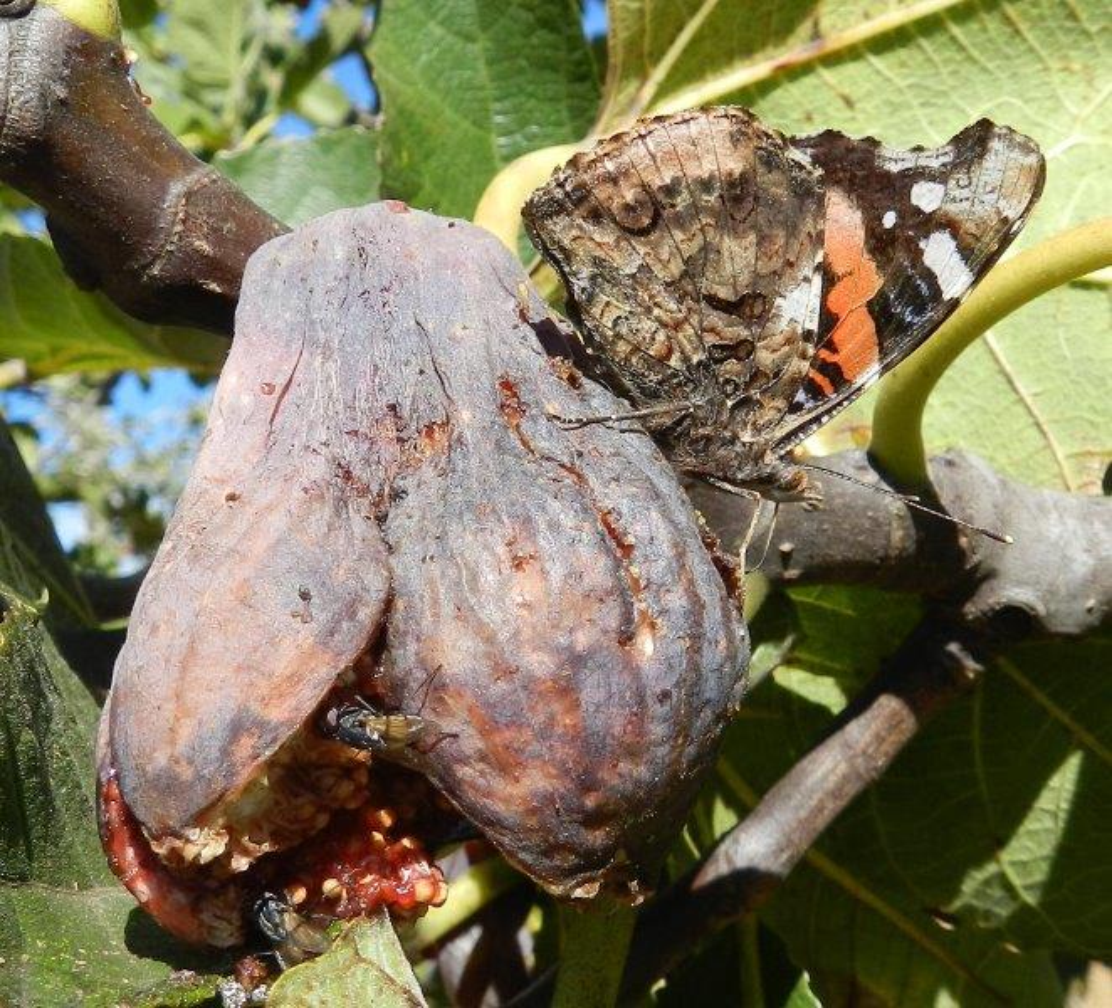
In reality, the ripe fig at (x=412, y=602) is 2 in wide.
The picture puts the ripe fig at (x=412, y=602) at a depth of 6 in.
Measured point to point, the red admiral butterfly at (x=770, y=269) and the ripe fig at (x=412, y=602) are 2 in apart.
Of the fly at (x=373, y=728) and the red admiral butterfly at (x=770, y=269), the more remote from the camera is the red admiral butterfly.
